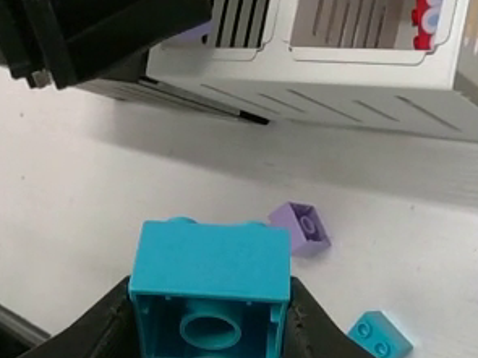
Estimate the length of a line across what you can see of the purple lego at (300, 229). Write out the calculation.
Actual size ≈ 3.9 cm
Edge pixels: (286, 205), (315, 253)
Size in pixels = sqrt((315 - 286)^2 + (253 - 205)^2) = 56 px
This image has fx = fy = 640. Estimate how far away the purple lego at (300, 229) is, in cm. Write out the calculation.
Depth = focal length * actual size / size in pixels = 640 * 3.9 / 56 = 44.6 cm
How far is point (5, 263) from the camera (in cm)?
69.5
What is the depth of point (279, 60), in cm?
31.3
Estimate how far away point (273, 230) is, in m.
0.14
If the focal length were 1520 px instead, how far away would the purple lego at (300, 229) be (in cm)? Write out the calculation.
Depth = focal length * actual size / size in pixels = 1520 * 3.9 / 56 = 105.9 cm
